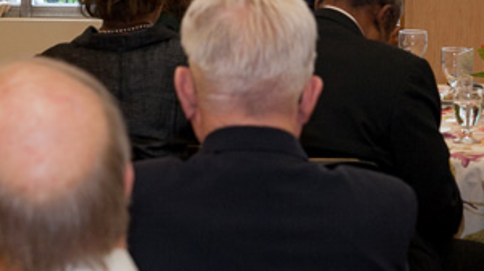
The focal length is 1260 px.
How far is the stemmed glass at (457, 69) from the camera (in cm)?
310.0
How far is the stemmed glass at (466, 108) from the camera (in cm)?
304.1
